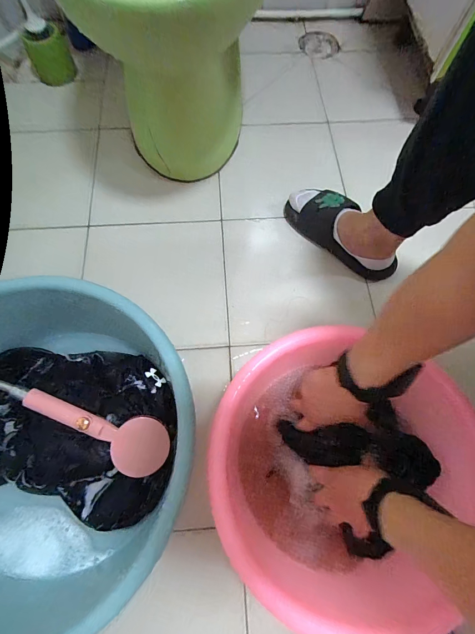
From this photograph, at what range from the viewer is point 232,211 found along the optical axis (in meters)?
1.053

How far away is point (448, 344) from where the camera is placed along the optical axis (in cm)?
30.9

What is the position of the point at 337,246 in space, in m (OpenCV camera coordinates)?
(0.210, -0.148, 0.662)

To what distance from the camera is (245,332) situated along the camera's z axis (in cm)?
62.1

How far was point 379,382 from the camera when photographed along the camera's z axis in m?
0.370

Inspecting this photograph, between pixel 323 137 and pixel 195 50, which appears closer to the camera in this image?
pixel 195 50

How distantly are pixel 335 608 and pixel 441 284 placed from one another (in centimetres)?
39.1

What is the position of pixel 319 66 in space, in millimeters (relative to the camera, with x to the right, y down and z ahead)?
(258, -785, 984)

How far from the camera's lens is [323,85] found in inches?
39.42

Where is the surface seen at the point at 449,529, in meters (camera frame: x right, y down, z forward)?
(0.188, 0.189, 0.279)

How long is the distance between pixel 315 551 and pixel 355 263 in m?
0.512

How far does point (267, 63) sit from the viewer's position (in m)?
0.950

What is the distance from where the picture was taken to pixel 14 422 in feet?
1.737

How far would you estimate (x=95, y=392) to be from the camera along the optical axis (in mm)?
525

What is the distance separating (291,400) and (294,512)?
0.163 meters

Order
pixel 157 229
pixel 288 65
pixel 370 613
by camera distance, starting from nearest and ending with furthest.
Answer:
1. pixel 370 613
2. pixel 157 229
3. pixel 288 65

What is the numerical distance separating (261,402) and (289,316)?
7.52 inches

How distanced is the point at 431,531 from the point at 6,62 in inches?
51.98

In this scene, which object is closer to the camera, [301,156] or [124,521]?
[124,521]

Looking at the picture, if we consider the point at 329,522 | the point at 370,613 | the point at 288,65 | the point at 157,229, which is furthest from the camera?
the point at 288,65

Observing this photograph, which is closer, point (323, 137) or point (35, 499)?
point (35, 499)

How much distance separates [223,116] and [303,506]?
88.7 centimetres

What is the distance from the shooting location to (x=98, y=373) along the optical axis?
1.802 feet
